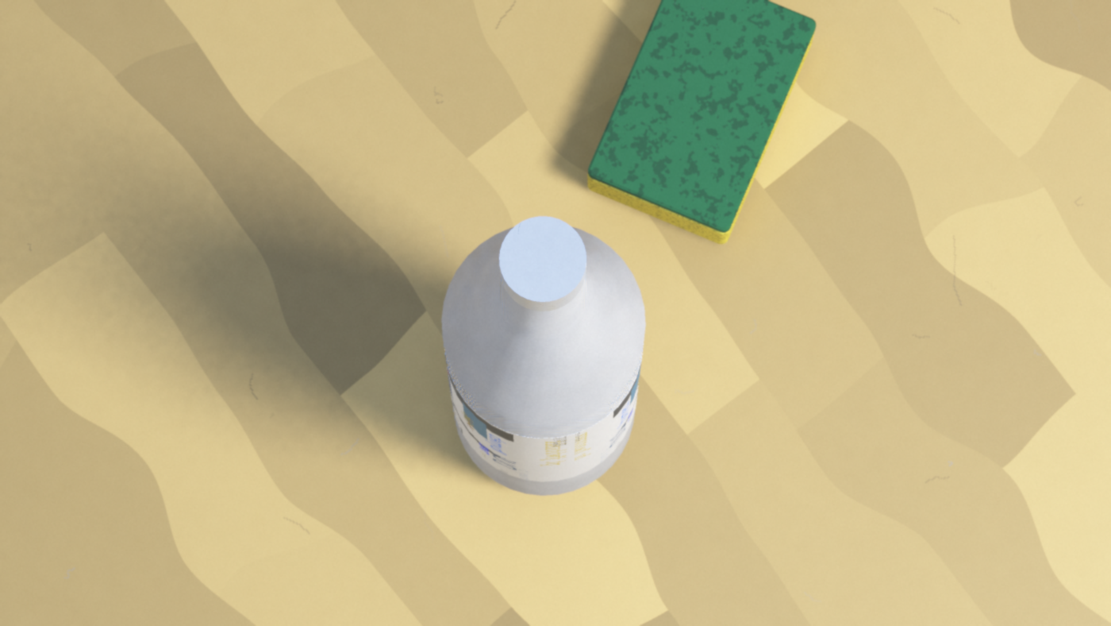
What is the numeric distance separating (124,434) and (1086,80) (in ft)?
1.426

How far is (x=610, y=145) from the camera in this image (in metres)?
1.622

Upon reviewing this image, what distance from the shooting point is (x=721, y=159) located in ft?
5.317

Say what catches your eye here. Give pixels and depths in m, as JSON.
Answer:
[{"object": "sponge", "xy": [701, 110], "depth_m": 1.625}]

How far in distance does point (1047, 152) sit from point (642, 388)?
0.200 metres

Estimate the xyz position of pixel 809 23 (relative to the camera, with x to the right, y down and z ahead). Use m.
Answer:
(0.106, -0.121, 1.632)

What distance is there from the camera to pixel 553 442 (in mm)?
1488

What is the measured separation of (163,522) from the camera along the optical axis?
5.321 feet

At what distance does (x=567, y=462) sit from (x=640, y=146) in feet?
0.504

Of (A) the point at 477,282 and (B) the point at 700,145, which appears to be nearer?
(A) the point at 477,282

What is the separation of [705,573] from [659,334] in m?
0.102

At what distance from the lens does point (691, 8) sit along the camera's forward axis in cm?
163.3

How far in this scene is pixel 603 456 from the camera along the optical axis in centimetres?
157.5

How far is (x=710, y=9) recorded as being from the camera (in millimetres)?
1633

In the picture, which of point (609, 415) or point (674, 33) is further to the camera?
point (674, 33)

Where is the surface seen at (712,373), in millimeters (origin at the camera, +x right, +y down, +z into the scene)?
(66, 26, 1634)

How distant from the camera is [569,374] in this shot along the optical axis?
1418mm
